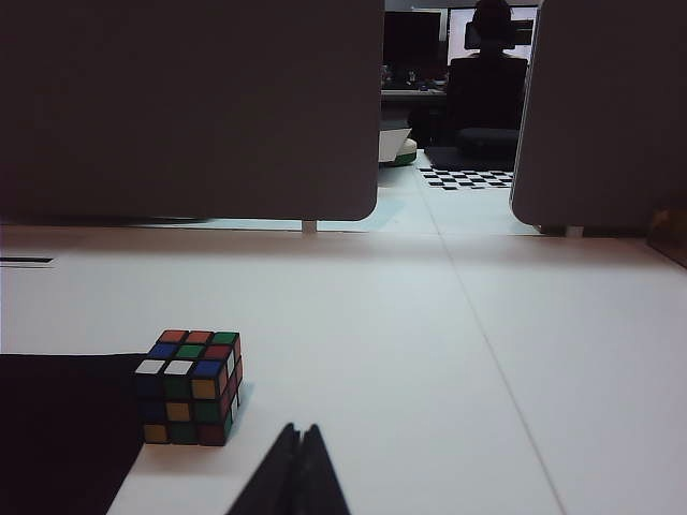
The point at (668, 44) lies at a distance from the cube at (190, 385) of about 68.8 centimeters.
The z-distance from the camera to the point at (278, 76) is 64.4 centimeters.
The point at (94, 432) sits 34.5 centimeters from the camera.
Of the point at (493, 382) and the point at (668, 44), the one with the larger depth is the point at (668, 44).
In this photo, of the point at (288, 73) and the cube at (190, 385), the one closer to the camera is the cube at (190, 385).
